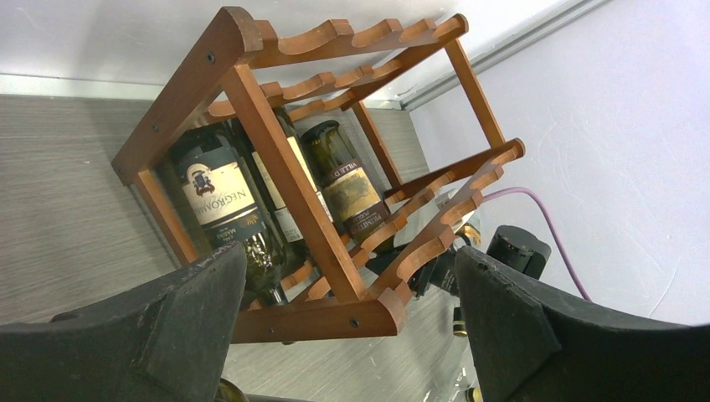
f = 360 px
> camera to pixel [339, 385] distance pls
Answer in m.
0.515 m
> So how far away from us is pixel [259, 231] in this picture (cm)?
40.3 cm
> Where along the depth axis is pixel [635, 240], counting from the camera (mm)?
672 mm
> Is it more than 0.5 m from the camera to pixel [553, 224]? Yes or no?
yes
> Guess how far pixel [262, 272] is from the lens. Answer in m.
0.409 m
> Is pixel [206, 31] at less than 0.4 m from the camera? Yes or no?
yes
